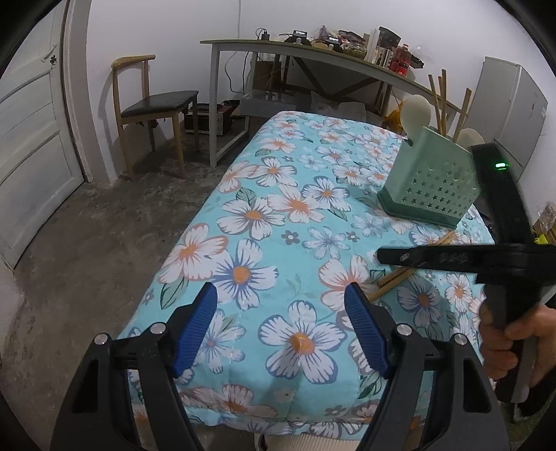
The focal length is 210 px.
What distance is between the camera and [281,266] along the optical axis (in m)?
0.19

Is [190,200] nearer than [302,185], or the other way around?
[302,185]

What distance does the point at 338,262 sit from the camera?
0.21 metres

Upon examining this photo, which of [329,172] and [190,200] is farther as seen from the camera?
[190,200]

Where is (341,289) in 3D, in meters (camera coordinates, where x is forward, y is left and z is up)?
(0.187, -0.058, -0.052)

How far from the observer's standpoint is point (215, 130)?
39.45 inches

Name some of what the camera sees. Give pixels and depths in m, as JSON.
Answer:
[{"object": "tabletop", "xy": [264, 222], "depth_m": 0.227}]

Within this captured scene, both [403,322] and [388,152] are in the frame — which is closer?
[403,322]

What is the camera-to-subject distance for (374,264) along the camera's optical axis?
21.1cm

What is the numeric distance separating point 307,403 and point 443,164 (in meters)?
0.31

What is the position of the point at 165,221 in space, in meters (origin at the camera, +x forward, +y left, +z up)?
(0.835, 0.489, 0.051)

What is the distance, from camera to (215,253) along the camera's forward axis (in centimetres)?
19.2

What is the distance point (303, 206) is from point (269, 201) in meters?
0.04

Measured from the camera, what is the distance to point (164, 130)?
126.8 centimetres

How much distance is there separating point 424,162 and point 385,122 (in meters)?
1.65

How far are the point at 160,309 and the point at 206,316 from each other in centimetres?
8.5

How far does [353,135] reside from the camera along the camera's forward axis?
466mm

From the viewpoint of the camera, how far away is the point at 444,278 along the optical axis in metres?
0.21
